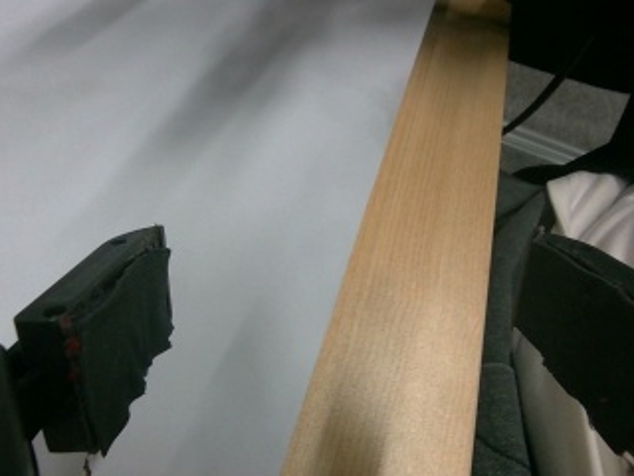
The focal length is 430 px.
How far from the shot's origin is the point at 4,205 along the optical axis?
5.47 inches

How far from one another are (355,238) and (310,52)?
0.113 metres

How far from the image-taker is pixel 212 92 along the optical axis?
187mm

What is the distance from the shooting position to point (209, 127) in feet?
0.573

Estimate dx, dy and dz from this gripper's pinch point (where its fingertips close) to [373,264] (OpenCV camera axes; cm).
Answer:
(1.6, 0.4, 6.1)

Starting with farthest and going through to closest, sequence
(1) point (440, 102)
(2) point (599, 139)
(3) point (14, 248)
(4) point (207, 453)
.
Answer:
1. (2) point (599, 139)
2. (1) point (440, 102)
3. (3) point (14, 248)
4. (4) point (207, 453)

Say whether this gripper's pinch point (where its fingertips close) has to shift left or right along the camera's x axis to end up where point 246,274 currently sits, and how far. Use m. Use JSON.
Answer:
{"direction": "left", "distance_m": 0.030}

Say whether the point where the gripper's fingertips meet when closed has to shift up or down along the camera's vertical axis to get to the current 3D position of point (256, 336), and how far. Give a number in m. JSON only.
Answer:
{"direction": "down", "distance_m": 0.023}

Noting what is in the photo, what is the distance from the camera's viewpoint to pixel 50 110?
0.166m

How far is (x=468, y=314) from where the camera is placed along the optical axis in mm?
168

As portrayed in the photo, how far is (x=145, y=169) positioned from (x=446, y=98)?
0.568ft

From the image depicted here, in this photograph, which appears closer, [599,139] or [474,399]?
[474,399]

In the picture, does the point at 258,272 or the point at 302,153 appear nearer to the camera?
the point at 258,272

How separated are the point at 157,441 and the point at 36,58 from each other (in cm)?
17.2

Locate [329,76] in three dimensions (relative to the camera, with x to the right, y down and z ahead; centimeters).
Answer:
(0.6, -7.8, 20.7)

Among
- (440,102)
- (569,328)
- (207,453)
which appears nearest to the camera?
(569,328)

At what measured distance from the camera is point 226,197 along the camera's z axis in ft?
0.512

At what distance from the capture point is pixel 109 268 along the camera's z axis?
7.3 centimetres

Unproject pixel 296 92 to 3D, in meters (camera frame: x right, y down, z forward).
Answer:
(-0.010, -0.067, 0.196)

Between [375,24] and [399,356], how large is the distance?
183 mm

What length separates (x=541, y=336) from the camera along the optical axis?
0.302 feet

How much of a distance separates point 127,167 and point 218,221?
0.042 meters

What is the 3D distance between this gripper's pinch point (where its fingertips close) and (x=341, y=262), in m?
0.036

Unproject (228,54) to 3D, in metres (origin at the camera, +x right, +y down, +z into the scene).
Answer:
(-0.043, -0.088, 0.205)

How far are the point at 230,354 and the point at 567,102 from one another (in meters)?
1.486

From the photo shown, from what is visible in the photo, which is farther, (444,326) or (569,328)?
(444,326)

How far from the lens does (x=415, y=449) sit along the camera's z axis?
135 millimetres
